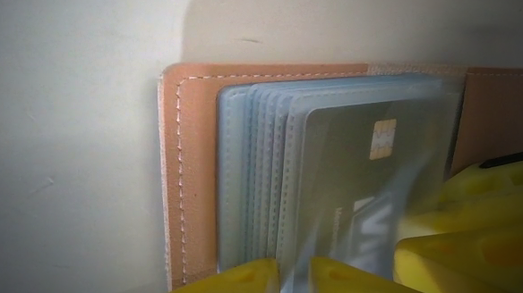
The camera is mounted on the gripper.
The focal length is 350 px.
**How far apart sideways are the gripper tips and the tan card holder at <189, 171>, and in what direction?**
2.2 cm left

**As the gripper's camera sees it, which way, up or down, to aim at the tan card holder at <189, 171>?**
Up

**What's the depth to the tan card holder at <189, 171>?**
7.8 cm

